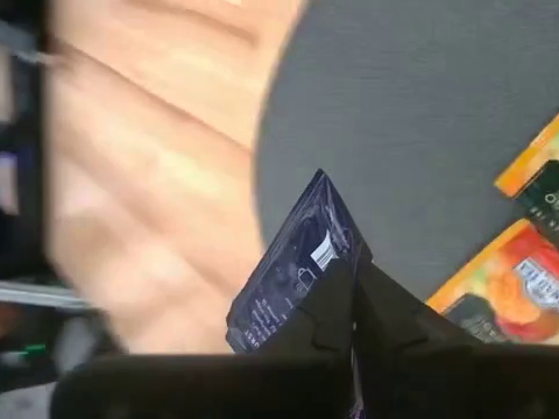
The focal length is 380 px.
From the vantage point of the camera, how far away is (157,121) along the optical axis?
365 mm

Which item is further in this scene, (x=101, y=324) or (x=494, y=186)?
(x=101, y=324)

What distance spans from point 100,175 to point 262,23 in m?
0.29

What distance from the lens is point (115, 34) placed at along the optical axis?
38.3 cm

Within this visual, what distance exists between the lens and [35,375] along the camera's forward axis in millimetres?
712

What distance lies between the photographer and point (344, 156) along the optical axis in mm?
240

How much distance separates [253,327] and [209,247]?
0.728ft

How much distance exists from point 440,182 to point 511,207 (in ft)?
0.12

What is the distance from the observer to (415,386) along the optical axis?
0.177 feet

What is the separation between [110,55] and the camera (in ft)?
1.30

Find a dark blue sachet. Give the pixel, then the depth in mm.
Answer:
[291,267], 128 mm

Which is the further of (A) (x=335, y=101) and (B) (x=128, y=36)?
(B) (x=128, y=36)

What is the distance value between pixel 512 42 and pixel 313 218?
135mm

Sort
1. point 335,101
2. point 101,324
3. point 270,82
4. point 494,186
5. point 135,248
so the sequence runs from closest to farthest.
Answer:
1. point 494,186
2. point 335,101
3. point 270,82
4. point 135,248
5. point 101,324

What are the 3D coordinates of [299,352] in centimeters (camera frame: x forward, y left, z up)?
(5.7, -0.3, -2.2)

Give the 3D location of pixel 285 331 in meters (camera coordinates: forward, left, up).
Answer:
(0.064, -0.001, -0.021)

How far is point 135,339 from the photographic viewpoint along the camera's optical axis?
0.49 metres

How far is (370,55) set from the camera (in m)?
0.21
